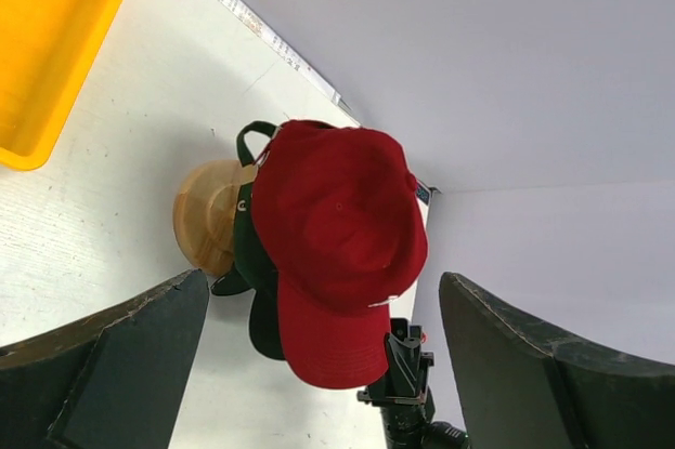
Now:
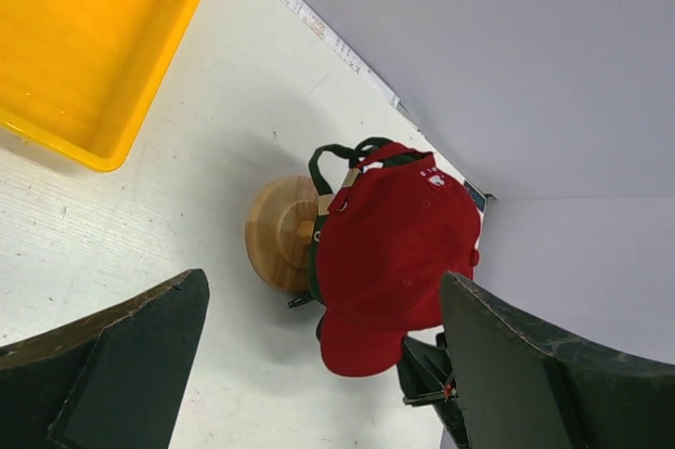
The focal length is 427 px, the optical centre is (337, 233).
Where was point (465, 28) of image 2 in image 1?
[397, 26]
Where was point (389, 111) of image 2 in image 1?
[330, 108]
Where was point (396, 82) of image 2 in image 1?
[335, 79]
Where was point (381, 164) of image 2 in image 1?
moved
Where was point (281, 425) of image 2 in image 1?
[230, 423]
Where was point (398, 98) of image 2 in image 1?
[339, 95]
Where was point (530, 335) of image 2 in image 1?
on the gripper
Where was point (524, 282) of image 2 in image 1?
[469, 271]
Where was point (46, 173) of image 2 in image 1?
out of view
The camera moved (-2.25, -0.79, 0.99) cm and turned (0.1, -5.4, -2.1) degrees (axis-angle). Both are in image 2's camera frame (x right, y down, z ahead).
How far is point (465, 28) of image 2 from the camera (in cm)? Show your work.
Match in image 1: (397, 26)
Lens distortion: small
With the camera's turn undone = (397, 26) rotated by (-0.1, 5.4, 2.1) degrees = (446, 26)
Parallax in x = 446 - 465 = -19 px
Pixels from centre = 446 - 337 = 109 px
Depth = (focal length * move right - pixels from centre * move ahead) / parallax = (427 * (-2.25) - 109 * 0.99) / (-19) = (-960.75 - 107.91) / (-19) = -1068.66 / (-19) = 56.2 cm
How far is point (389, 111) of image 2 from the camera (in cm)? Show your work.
Match in image 1: (330, 108)
Lens distortion: small
With the camera's turn undone = (330, 108) rotated by (-0.1, 5.4, 2.1) degrees = (375, 109)
Parallax in x = 375 - 389 = -14 px
Pixels from centre = 375 - 337 = 38 px
Depth = (focal length * move right - pixels from centre * move ahead) / parallax = (427 * (-2.25) - 38 * 0.99) / (-14) = (-960.75 - 37.62) / (-14) = -998.37 / (-14) = 71.3 cm
